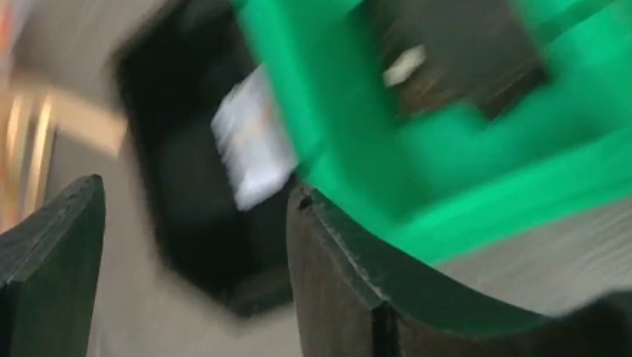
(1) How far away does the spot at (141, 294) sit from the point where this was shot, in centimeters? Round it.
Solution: 48 cm
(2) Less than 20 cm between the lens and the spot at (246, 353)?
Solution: No
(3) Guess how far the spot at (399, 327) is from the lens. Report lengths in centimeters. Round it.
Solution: 7 cm
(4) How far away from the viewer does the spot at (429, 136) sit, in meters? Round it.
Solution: 0.33 m
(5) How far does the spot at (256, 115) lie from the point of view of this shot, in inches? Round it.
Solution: 15 in
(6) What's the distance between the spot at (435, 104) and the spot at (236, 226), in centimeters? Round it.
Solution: 14 cm
